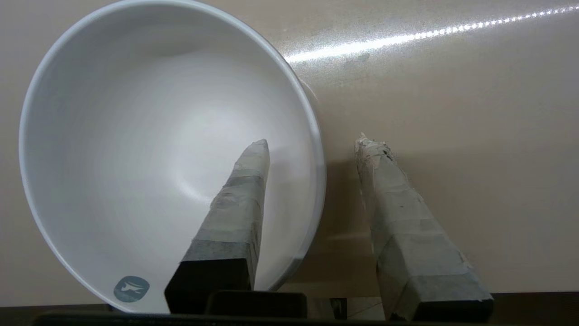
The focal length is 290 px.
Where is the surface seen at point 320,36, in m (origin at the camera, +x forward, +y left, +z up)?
(0.141, -0.015, 0.061)

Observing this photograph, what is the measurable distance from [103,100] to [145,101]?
0.054 ft

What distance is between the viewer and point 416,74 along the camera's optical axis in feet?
0.449

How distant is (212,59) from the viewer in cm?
11.8

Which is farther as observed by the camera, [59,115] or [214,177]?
[214,177]

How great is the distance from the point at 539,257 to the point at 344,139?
0.112 m

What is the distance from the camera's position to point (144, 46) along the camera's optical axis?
0.109m

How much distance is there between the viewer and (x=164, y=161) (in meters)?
0.146

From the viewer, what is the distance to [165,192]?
5.78 inches

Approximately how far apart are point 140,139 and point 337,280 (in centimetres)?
13.0

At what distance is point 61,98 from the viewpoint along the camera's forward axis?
0.109 m

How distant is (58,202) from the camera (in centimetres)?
11.6

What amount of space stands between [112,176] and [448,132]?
0.519ft

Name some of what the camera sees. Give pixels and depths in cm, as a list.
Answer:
- dish [136, 149]: 13.8 cm
- counter [452, 91]: 13.5 cm

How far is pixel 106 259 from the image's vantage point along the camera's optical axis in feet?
0.394

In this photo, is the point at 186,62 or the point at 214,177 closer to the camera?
the point at 186,62

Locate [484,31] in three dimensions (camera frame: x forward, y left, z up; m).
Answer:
(0.130, -0.087, 0.059)
